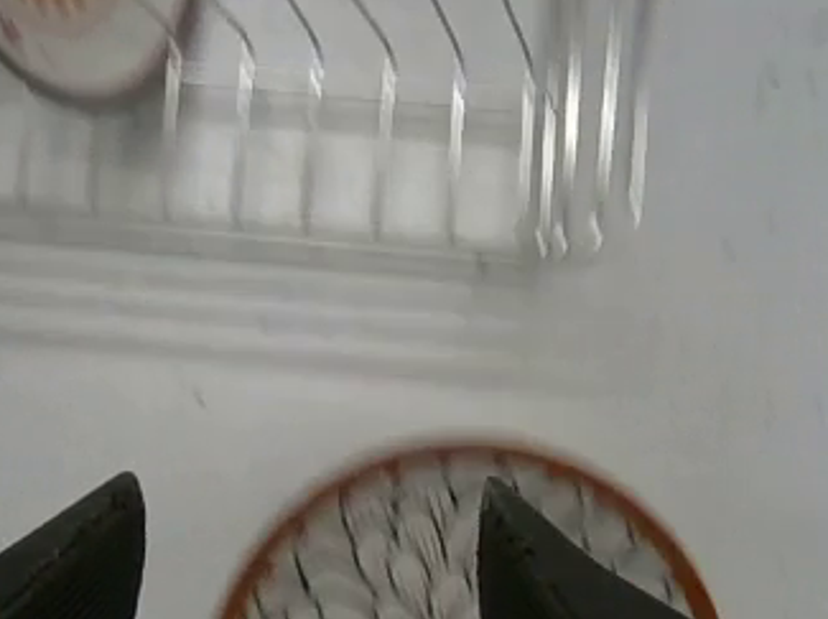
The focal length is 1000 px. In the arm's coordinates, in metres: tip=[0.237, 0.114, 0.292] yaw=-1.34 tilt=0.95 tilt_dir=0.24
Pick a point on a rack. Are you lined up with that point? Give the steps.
Rack: pixel (408, 70)
Where the gripper would land if lowered vertically: (337, 469)
Gap right in the picture ≈ 0.029 m
Gap up in the picture ≈ 0.175 m
Picture right, in the arm's axes = (cos(yaw), sin(yaw)) = (cos(-1.34), sin(-1.34)) = (0.229, -0.973)
Picture up, in the arm's axes = (-sin(yaw), cos(yaw)) = (0.973, 0.229)
Move = gap right × picture right + gap up × picture up = 0.029 × (0.229, -0.973) + 0.175 × (0.973, 0.229) = (0.177, 0.012) m
New position = tip + move = (0.237, 0.114) + (0.177, 0.012) = (0.414, 0.126) m
Length of the move = √(0.177² + 0.012²) = 0.177 m
Lined up (within 0.02 m)? 0.177 ≥ 0.02, so no
